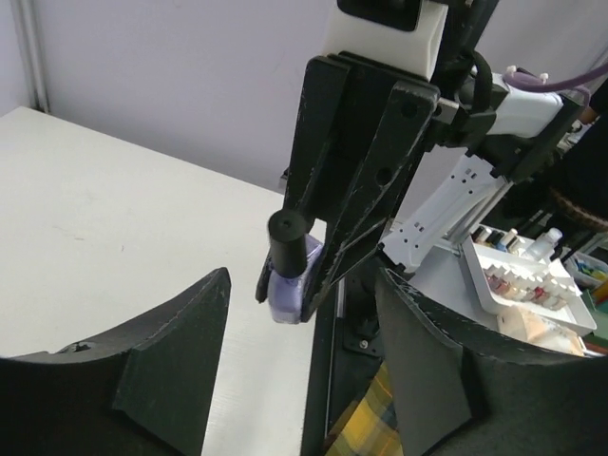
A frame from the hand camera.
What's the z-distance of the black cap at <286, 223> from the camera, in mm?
The black cap at <286, 223> appears at a camera distance of 143mm.
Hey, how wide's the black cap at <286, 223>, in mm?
The real width of the black cap at <286, 223> is roughly 14mm.
